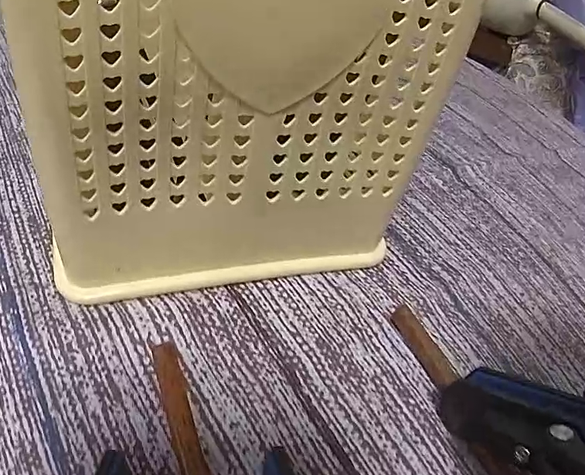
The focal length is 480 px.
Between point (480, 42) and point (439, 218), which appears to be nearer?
point (439, 218)

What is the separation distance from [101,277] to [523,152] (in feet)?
1.028

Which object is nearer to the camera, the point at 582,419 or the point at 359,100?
the point at 582,419

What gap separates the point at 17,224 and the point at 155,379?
9.6 cm

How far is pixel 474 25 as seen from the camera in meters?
0.130

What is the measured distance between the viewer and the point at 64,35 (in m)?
0.093

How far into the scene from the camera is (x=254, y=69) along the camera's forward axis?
11.7 centimetres

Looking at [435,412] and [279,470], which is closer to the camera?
[279,470]

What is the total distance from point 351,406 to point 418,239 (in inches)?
3.90

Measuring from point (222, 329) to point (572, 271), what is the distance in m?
0.200

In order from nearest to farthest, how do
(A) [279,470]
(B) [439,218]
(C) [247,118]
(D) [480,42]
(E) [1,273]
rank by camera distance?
(A) [279,470], (C) [247,118], (E) [1,273], (B) [439,218], (D) [480,42]

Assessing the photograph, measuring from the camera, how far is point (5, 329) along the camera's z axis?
135 mm

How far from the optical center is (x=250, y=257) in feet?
0.560

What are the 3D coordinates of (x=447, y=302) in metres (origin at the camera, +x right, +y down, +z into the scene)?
(0.065, 0.024, 0.189)

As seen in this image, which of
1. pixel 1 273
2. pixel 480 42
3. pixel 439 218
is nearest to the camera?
pixel 1 273

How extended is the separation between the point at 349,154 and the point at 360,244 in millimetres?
45

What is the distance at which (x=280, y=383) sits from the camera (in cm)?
14.3

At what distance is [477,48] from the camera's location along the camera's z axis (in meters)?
0.693

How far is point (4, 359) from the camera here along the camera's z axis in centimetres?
12.8

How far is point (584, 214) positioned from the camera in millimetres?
293

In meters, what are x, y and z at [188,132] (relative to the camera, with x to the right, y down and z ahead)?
(-0.027, -0.029, 0.126)

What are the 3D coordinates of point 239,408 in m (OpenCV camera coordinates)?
(-0.015, 0.050, 0.133)

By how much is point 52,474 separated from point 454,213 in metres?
0.218
